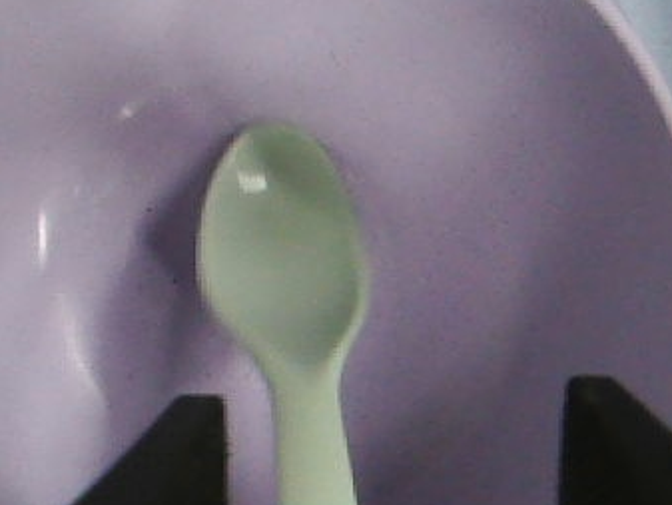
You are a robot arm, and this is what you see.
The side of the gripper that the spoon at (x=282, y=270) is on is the left.
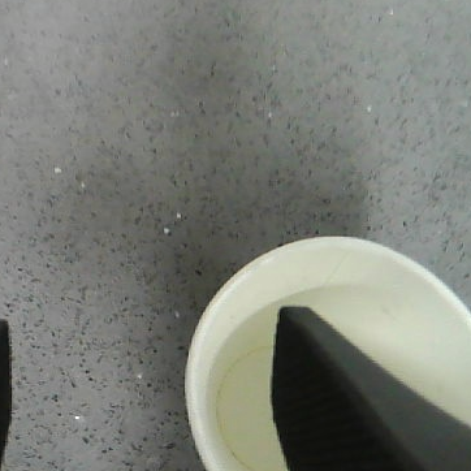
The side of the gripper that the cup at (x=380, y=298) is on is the right.
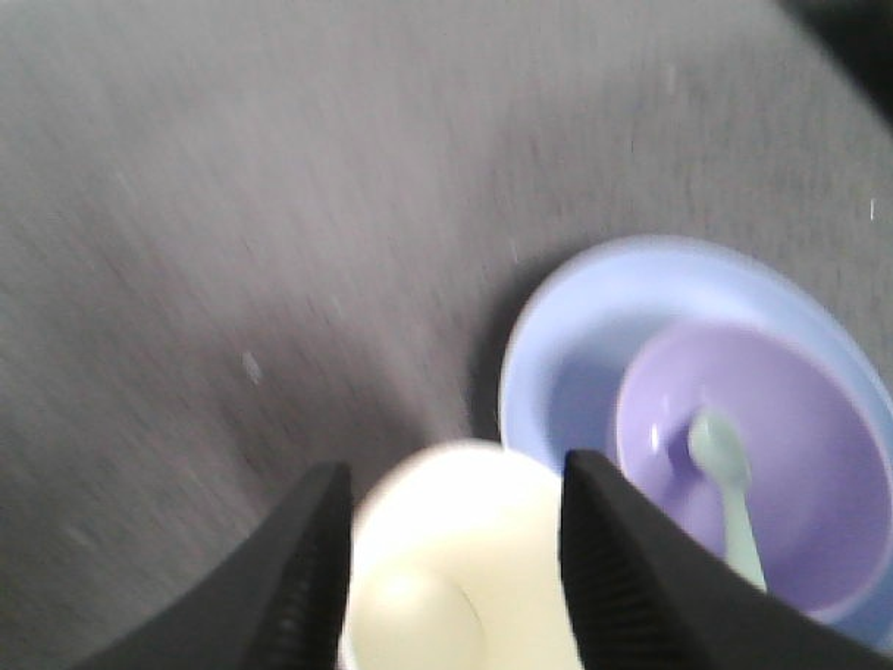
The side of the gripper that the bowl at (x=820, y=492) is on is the right.
